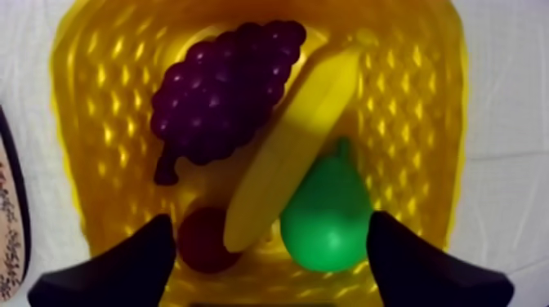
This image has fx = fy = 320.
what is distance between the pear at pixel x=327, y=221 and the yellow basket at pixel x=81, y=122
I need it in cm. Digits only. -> 14.4
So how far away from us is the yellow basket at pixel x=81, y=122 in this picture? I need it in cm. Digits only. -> 11.4
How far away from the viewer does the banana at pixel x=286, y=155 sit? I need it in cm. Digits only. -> 18.7
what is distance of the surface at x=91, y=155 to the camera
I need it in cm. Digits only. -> 12.1
